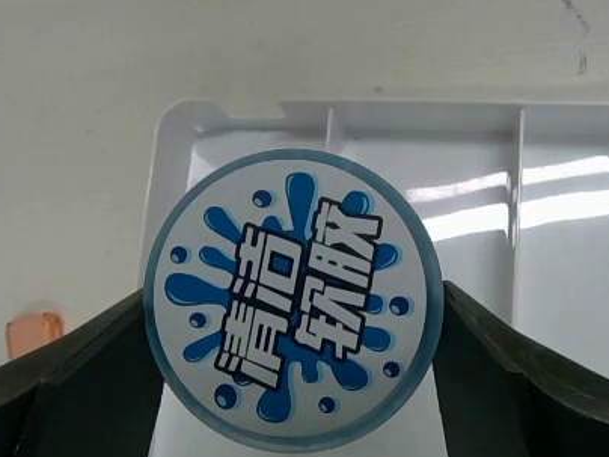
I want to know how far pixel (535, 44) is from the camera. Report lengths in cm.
about 27.5 centimetres
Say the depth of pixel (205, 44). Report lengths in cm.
about 31.8 centimetres
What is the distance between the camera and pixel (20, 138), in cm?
about 33.5 centimetres
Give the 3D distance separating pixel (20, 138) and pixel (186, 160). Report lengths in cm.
about 10.8 centimetres
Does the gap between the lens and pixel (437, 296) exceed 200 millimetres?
no
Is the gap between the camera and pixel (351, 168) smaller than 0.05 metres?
no
